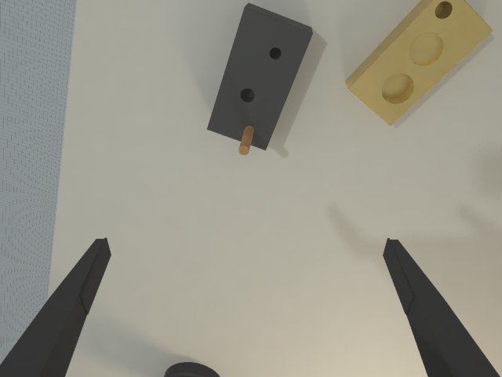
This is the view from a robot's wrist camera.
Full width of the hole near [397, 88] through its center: 2.6 centimeters
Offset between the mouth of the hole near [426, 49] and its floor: 0.5 centimeters
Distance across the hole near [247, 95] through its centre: 1.2 centimeters
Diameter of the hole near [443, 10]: 1.3 centimeters
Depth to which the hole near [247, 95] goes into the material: 1.4 centimeters
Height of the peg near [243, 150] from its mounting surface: 4.4 centimeters
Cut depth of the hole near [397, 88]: 1.4 centimeters
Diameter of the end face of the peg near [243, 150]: 0.9 centimeters
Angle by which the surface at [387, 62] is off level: 0°
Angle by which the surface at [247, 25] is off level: 0°
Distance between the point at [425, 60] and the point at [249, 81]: 14.6 centimeters
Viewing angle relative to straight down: 30°
